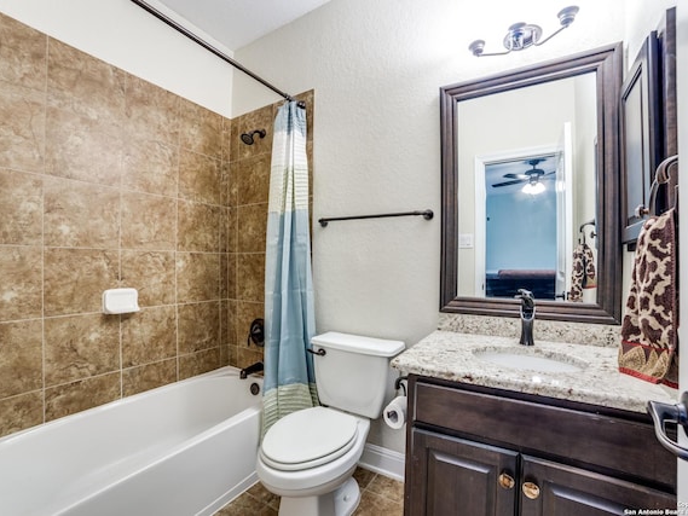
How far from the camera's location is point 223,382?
6.98 ft

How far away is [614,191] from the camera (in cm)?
119

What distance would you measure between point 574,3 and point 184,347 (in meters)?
2.61

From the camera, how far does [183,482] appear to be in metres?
1.33

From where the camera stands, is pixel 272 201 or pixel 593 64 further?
pixel 272 201

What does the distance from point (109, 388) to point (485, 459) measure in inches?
71.8

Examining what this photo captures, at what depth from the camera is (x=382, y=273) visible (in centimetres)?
168

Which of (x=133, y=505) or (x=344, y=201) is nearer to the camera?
(x=133, y=505)

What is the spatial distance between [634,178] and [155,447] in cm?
252

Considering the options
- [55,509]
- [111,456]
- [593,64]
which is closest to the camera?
[55,509]

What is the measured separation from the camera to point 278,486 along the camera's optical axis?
113 cm

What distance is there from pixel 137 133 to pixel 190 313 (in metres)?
1.11

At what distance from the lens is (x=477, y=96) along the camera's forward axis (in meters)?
1.44

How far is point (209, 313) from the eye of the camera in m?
2.17

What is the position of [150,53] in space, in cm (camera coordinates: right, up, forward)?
(-114, 120, 186)

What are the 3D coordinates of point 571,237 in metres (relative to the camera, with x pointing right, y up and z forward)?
(0.91, 0.08, 1.29)

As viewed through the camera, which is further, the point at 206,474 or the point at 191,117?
the point at 191,117

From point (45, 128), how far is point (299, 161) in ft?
3.87

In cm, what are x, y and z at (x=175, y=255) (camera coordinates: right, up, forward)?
(-105, 2, 197)

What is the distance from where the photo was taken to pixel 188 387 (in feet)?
6.49

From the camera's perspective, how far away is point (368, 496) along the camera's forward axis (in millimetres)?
1535

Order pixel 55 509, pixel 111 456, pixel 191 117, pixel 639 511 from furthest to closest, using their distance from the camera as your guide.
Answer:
1. pixel 191 117
2. pixel 111 456
3. pixel 55 509
4. pixel 639 511

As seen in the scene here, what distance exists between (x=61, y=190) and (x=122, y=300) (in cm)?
60
